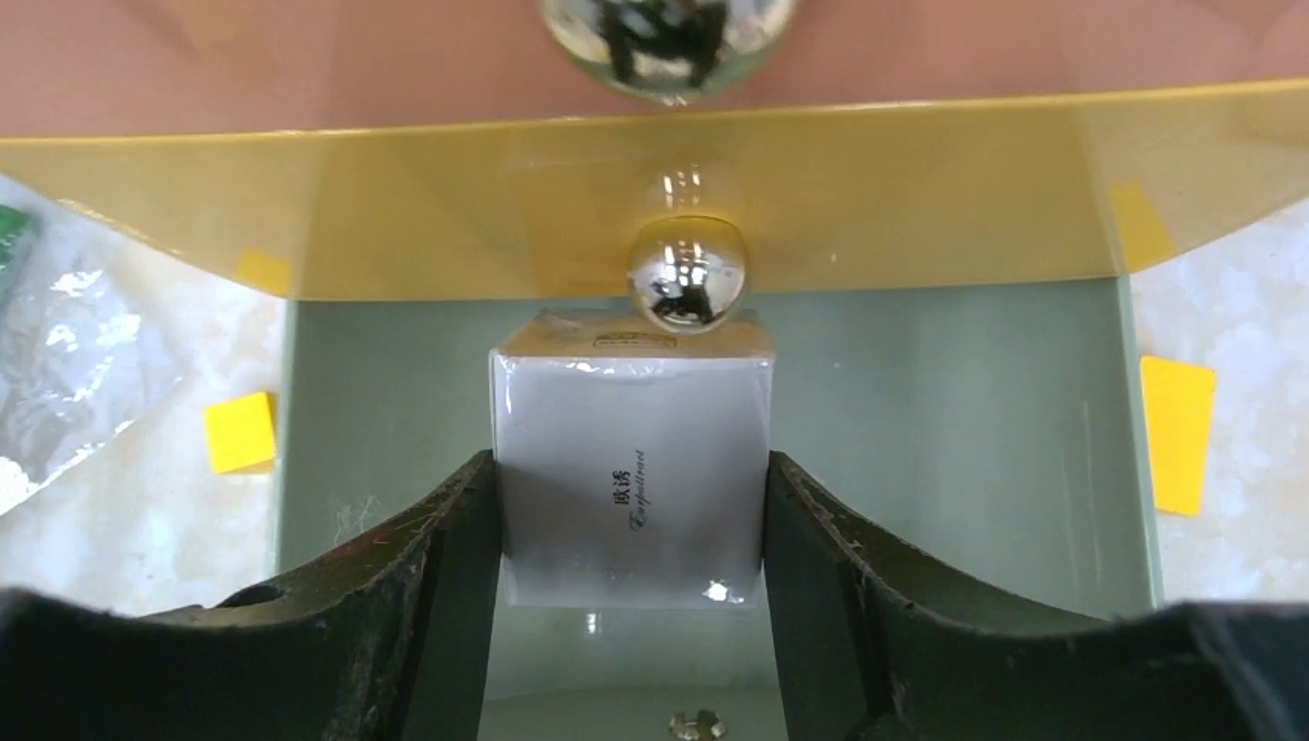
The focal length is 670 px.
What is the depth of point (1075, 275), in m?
0.15
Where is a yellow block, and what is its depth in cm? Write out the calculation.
Position in the image: (1180, 385)
Edges: (1178, 363), (1178, 513)
Size in pixels = 513 - 363 = 150 px
Actual size ≈ 4.9 cm
Depth = focal length · actual size / size in pixels = 670 · 4.9 / 150 = 21.9 cm
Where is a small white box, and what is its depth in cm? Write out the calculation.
Position in the image: (629, 405)
Edges: (632, 317), (632, 607)
Size in pixels = 607 - 317 = 290 px
Actual size ≈ 6.0 cm
Depth = focal length · actual size / size in pixels = 670 · 6.0 / 290 = 13.9 cm
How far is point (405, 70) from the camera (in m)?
0.08
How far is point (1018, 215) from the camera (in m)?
0.12
